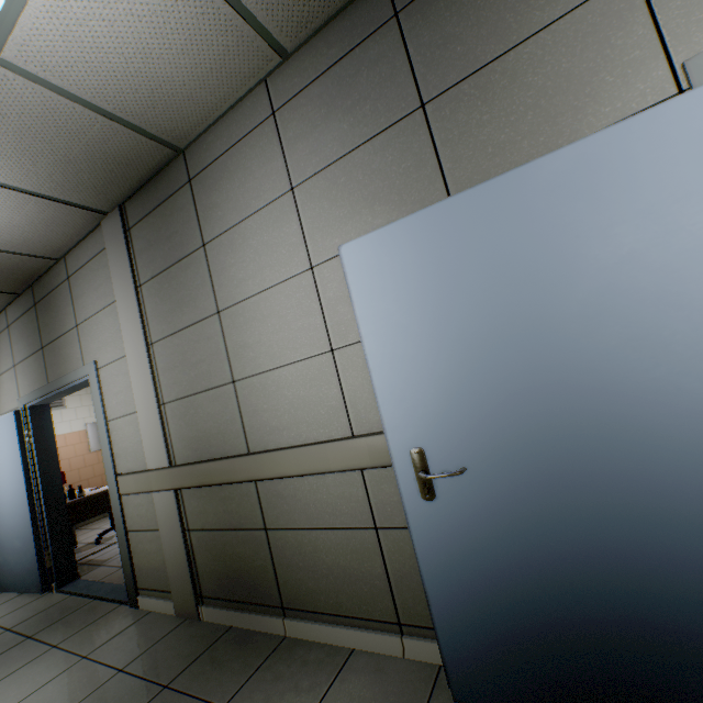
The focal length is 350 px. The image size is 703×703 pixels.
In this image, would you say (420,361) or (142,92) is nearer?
(420,361)

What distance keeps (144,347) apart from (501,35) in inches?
115

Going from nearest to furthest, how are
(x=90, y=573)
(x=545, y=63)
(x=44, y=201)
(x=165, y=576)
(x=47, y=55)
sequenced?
(x=545, y=63) < (x=47, y=55) < (x=44, y=201) < (x=165, y=576) < (x=90, y=573)

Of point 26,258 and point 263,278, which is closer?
point 263,278

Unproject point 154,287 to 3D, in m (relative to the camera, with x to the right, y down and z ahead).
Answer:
(-1.54, -0.50, 2.75)

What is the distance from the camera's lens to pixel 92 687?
7.09 feet

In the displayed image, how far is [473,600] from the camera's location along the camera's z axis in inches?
56.0

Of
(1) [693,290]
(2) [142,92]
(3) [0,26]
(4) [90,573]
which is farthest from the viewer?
(4) [90,573]

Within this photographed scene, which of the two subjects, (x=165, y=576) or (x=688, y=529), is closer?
(x=688, y=529)

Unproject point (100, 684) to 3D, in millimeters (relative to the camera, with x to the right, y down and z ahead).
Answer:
(-1544, 2051, 2162)

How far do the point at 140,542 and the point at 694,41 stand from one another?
14.4ft

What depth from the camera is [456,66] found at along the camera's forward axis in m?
1.57

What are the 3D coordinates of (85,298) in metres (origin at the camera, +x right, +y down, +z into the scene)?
(-2.49, -0.50, 3.29)

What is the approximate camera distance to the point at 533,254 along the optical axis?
1.31m

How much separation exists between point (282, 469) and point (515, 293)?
1587mm

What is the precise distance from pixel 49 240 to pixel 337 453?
3244 mm

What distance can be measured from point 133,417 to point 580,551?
3.17 m

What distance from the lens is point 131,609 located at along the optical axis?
303cm

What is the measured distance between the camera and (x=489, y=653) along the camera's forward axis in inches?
55.2

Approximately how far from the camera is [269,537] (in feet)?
7.38

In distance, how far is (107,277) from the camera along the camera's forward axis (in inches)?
121

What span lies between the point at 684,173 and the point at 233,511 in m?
2.82

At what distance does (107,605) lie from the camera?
321 centimetres
